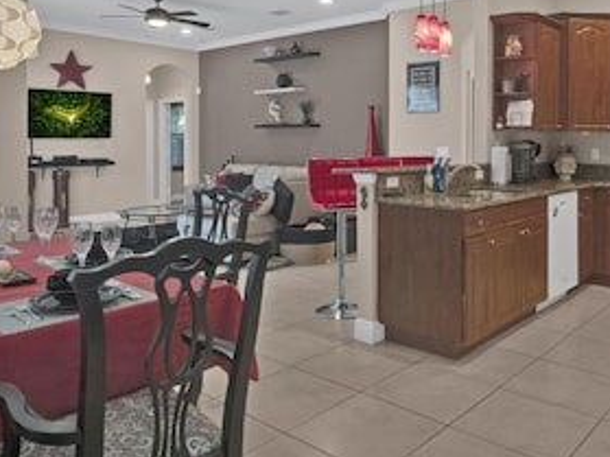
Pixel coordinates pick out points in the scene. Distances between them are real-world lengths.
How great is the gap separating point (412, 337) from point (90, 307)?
267 cm

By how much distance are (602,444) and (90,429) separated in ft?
7.04

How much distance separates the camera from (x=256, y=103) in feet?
28.7

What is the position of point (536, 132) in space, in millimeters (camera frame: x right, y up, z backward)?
(2239, 934, -5023)

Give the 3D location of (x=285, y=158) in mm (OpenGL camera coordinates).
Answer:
(-242, 1114, -8448)

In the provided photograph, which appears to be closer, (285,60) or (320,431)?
(320,431)

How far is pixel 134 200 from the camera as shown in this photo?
372 inches

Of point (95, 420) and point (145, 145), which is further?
point (145, 145)

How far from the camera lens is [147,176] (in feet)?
31.8

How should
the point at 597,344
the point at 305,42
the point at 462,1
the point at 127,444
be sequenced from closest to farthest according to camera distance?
the point at 127,444, the point at 597,344, the point at 462,1, the point at 305,42

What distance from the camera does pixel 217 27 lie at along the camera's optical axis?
827cm

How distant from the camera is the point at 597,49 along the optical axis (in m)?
4.64

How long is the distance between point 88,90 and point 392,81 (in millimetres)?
4901

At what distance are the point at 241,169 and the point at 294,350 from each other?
16.1 ft

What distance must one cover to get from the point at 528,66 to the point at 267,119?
4.89 m

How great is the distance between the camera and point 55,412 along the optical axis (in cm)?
177

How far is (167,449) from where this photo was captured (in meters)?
1.60

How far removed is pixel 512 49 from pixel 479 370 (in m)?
2.67

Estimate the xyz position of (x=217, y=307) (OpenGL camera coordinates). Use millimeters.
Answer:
(-287, -257, -2036)

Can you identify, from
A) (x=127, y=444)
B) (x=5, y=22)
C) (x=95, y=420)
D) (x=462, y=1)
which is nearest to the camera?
(x=95, y=420)

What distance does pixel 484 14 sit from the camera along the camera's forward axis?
4.18 meters

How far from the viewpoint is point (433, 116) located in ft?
20.9
